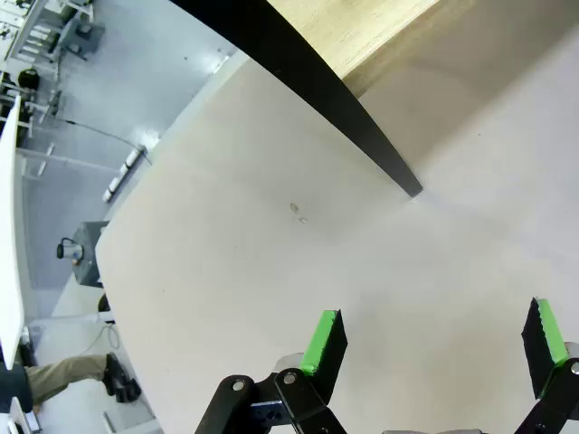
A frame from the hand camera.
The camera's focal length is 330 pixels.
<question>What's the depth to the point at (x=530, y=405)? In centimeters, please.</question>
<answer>Looks like 23.4 cm.</answer>
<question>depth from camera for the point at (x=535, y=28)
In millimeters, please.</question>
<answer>Roughly 296 mm.</answer>
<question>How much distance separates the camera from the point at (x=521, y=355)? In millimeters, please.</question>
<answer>Somewhere near 246 mm.</answer>
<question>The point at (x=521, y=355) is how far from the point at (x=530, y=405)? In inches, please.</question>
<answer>I get 2.6 in.</answer>
